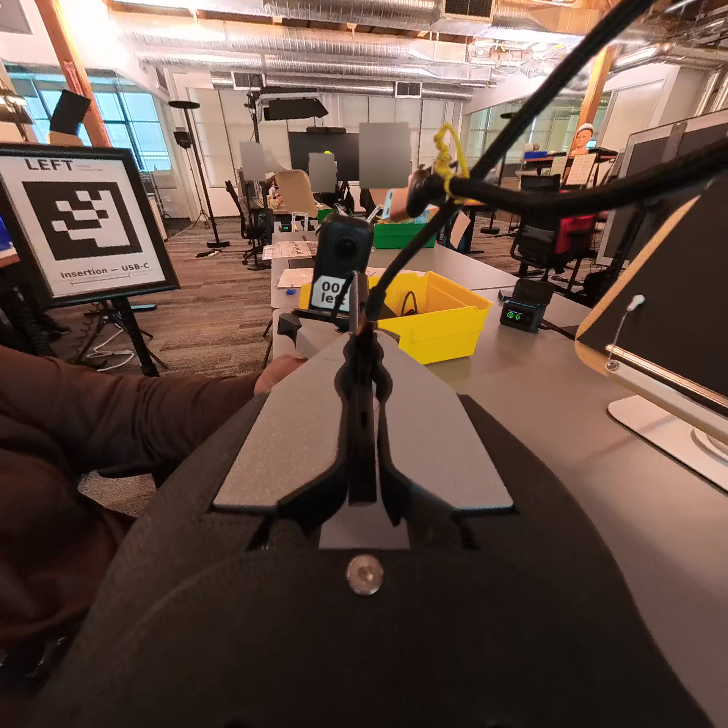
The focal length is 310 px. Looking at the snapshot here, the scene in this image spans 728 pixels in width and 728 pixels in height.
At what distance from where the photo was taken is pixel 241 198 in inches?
160.24

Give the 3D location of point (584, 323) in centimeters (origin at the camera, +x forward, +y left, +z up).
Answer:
(41.0, -29.6, 5.4)

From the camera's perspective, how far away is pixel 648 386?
32.1 cm

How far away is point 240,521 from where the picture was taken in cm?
6.1

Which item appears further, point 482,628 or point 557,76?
point 557,76

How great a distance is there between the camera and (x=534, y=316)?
62.0cm

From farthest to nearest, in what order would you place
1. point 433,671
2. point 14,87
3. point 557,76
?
point 14,87
point 557,76
point 433,671

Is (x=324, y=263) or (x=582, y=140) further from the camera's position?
(x=582, y=140)

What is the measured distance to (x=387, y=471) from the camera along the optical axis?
7.2 cm

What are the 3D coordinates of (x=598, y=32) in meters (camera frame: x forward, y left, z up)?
(0.068, -0.052, 0.074)

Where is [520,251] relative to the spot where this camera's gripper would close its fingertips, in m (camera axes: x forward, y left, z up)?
(2.620, -1.417, 1.007)

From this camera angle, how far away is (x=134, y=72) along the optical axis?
4605mm

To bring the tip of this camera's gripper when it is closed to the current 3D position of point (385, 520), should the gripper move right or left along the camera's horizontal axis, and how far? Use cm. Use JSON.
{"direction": "right", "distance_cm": 2.1}

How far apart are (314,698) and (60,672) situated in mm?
37

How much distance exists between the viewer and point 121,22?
4008 mm

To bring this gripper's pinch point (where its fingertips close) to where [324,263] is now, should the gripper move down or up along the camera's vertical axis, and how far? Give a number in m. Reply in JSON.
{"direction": "up", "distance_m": 0.073}

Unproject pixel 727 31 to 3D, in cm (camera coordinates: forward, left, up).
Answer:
(412.5, -490.8, 449.4)

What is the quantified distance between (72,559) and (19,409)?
15.1cm

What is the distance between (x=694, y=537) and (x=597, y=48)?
0.397 m

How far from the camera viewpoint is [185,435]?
1.189ft

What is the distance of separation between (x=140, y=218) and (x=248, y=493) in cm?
86.7

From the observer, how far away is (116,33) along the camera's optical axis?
4.097m

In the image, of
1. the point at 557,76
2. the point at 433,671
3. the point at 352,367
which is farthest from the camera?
the point at 352,367

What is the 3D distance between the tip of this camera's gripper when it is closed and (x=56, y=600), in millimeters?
316

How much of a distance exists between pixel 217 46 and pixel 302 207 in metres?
4.840

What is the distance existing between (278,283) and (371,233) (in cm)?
75.1
